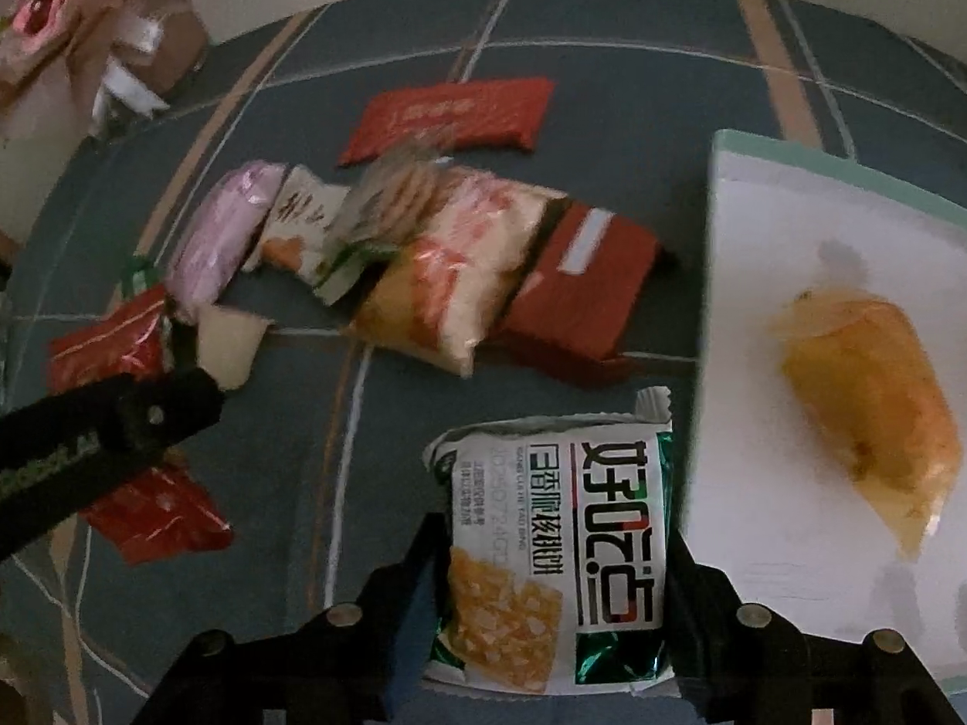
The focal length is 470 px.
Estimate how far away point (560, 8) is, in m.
0.273
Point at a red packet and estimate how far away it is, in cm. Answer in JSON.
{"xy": [502, 111], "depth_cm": 22.5}
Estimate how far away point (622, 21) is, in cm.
26.1
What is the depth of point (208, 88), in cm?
31.0
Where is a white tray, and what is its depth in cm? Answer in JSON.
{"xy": [755, 460], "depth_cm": 17.0}
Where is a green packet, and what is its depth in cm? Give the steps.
Position in the image: (558, 505)
Opposite edges: (452, 541), (667, 540)
Span in pixels = √((667 − 452)² + (541 − 540)²) = 215 px
True span ≈ 4.6 cm
Distance = focal length × true span ÷ span in pixels = 470 × 4.6 ÷ 215 = 10.1 cm
